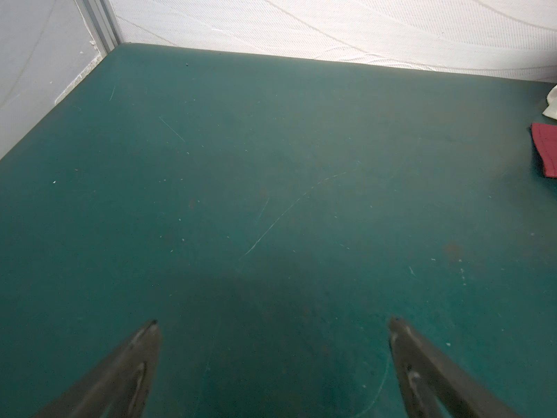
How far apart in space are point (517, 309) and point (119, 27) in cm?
54.0

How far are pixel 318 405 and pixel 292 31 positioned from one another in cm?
38.8

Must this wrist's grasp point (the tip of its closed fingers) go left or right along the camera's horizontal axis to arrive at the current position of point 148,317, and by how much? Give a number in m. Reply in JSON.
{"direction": "left", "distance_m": 0.081}

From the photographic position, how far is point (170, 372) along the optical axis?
13.5 centimetres

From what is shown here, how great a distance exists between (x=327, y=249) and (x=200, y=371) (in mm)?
112

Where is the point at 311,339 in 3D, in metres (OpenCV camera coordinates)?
(0.020, 0.077, 0.149)

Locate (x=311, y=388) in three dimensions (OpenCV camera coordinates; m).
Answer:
(0.018, 0.096, 0.136)

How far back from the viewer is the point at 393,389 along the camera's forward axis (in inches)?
5.43

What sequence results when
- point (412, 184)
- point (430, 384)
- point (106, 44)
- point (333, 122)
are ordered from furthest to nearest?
point (106, 44)
point (333, 122)
point (412, 184)
point (430, 384)

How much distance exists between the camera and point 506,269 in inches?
7.19

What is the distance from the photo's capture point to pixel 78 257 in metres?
0.17

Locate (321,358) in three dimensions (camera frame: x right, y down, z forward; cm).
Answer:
(2.6, 8.5, 14.4)

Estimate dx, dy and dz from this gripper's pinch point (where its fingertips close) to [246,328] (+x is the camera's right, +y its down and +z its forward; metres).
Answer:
(-0.018, 0.022, 0.055)

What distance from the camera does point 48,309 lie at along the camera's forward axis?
0.15 metres

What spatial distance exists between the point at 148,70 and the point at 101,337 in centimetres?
31.3

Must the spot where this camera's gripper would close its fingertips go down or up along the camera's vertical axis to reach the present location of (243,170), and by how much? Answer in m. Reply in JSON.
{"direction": "up", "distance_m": 0.083}

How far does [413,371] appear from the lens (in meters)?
0.08

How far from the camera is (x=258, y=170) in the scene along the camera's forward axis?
224 millimetres

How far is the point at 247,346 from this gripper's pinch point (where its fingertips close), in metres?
0.06

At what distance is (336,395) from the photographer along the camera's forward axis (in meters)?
0.14

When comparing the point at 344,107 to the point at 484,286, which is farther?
the point at 344,107

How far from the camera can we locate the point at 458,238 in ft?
0.64

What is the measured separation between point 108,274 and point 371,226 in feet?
0.66

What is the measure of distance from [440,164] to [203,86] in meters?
0.29

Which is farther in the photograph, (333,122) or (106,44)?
(106,44)

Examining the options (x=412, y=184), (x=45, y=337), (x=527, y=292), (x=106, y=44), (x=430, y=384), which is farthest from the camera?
(x=106, y=44)

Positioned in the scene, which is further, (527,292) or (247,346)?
(527,292)
